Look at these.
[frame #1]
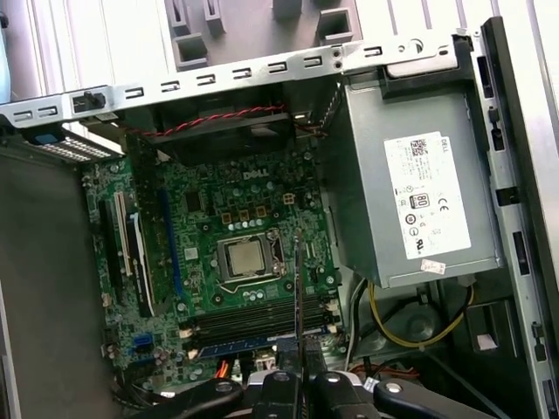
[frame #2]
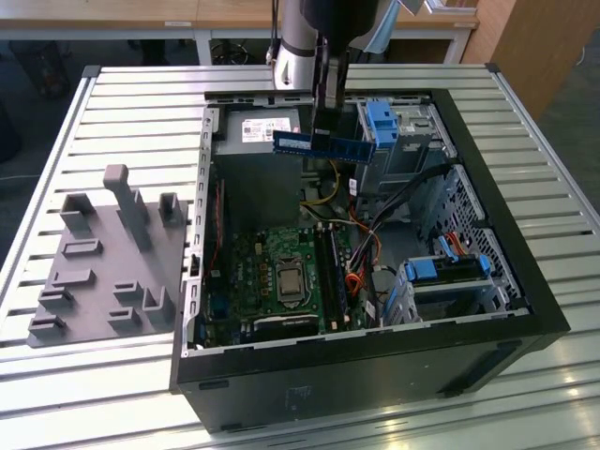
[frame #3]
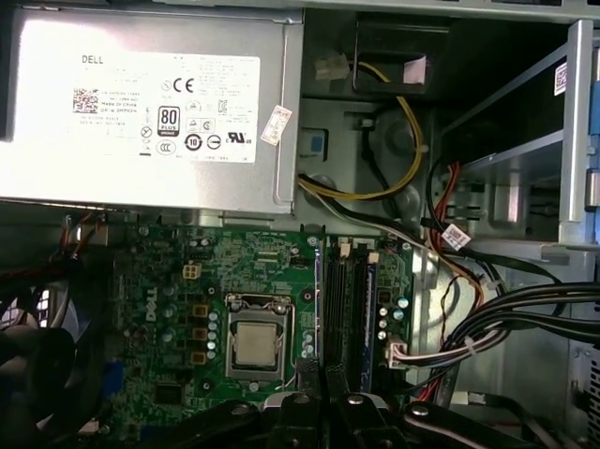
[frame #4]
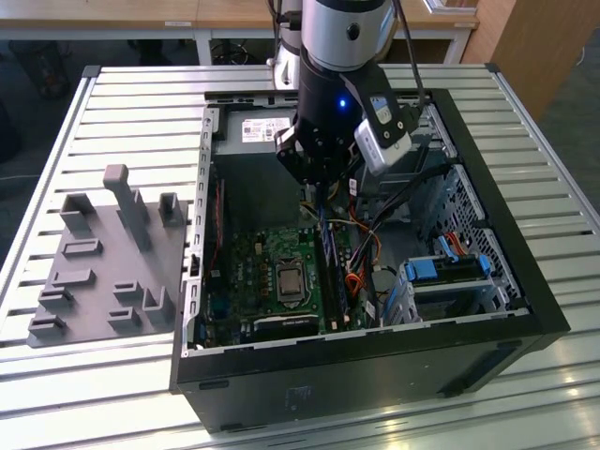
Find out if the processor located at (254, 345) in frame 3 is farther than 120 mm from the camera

yes

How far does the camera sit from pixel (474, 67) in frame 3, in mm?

200

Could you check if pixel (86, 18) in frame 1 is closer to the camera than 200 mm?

no

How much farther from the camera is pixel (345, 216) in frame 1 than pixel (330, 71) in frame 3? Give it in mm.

84

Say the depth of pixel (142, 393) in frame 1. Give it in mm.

293

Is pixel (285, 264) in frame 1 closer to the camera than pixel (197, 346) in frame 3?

no

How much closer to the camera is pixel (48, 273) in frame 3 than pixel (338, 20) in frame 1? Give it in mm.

154

